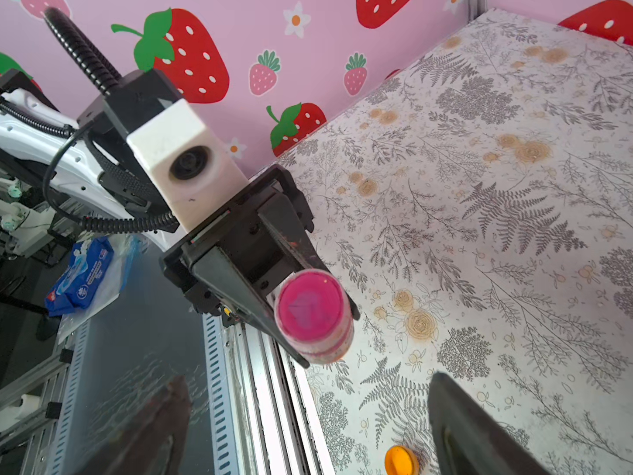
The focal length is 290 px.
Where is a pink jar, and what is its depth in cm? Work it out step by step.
Position in the image: (312, 310)
Endpoints: (290, 276), (342, 356)
Apparent size = sqrt((342 - 290)^2 + (356 - 276)^2) = 95 px
True size ≈ 4.2 cm
Distance = focal length * true size / apparent size = 290 * 4.2 / 95 = 12.8 cm
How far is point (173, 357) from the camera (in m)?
0.567
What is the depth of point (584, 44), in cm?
52.5
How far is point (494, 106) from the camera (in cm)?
54.3
